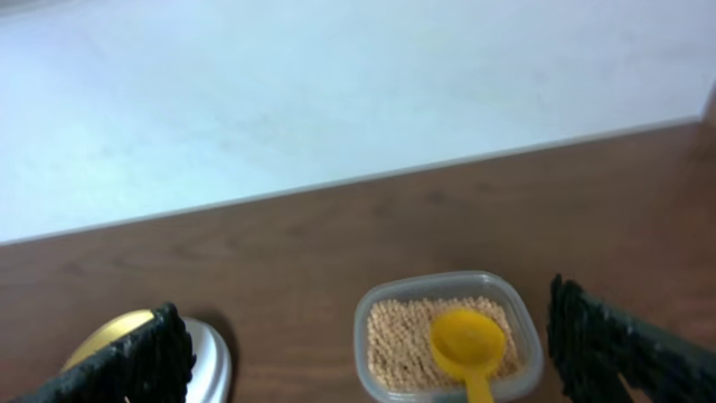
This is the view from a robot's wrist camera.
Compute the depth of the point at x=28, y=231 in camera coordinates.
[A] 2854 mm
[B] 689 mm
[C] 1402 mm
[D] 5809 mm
[B] 689 mm
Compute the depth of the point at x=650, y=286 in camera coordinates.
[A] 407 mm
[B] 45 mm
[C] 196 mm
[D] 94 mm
[A] 407 mm
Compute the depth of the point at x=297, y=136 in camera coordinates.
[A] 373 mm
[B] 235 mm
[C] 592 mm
[C] 592 mm
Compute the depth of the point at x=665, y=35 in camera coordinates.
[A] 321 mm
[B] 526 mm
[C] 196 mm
[B] 526 mm
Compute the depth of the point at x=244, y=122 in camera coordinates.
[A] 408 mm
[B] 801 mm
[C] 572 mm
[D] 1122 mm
[C] 572 mm
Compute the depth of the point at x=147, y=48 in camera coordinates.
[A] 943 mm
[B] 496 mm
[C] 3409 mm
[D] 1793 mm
[B] 496 mm
